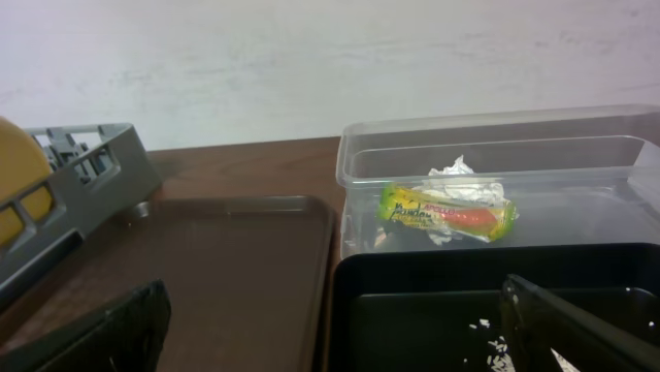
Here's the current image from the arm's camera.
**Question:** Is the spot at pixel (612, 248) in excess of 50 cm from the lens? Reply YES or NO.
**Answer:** NO.

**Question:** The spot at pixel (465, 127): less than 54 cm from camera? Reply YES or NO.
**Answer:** YES.

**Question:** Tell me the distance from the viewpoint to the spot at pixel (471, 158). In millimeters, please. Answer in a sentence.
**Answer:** The spot at pixel (471, 158) is at a depth of 374 mm.

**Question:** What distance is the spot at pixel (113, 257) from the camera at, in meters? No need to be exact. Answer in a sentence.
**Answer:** The spot at pixel (113, 257) has a depth from the camera of 0.38 m.

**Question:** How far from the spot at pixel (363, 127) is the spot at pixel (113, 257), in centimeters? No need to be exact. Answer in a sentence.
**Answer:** Measured in 3D, the distance from the spot at pixel (113, 257) to the spot at pixel (363, 127) is 32 cm.

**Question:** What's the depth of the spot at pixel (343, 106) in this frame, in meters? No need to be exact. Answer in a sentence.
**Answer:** The z-distance from the camera to the spot at pixel (343, 106) is 0.59 m.

